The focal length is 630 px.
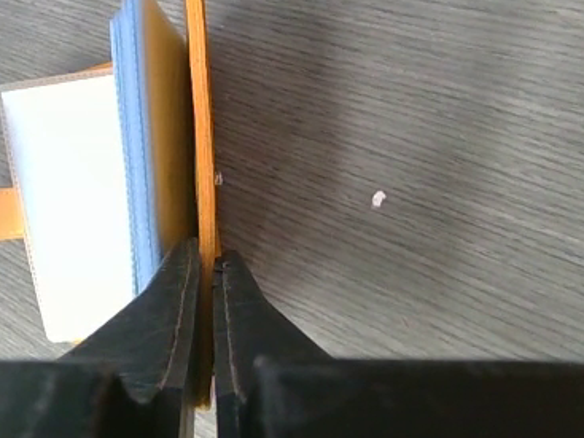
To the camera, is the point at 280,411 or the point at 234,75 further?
the point at 234,75

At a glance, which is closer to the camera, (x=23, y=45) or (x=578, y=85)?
(x=578, y=85)

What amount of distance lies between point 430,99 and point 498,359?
7.5 cm

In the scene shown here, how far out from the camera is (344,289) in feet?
0.657

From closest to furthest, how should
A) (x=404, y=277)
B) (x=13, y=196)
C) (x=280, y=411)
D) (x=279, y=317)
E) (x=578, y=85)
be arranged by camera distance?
1. (x=280, y=411)
2. (x=279, y=317)
3. (x=578, y=85)
4. (x=404, y=277)
5. (x=13, y=196)

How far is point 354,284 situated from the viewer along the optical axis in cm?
19.8

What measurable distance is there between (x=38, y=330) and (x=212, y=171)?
0.166m

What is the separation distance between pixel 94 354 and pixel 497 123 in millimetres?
131

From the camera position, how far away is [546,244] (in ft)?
0.573

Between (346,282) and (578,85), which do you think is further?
(346,282)

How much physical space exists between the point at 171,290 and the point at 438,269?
3.86 inches

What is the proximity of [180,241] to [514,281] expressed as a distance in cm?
9.3

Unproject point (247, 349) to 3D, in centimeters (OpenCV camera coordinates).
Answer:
(-0.6, 1.8, 8.7)

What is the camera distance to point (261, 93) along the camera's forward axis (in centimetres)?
20.2

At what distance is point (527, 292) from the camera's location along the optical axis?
0.585ft

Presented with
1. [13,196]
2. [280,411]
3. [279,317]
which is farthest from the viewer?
[13,196]

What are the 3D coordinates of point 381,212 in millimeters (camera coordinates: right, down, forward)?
(26, -2, 192)

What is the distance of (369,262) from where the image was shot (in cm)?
19.5

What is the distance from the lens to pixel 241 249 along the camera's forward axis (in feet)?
0.700

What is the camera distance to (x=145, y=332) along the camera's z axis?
0.092 m

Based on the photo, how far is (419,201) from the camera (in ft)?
0.613

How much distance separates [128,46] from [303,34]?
0.232 feet

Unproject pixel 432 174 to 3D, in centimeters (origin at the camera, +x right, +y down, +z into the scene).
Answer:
(4.0, -1.3, 18.4)
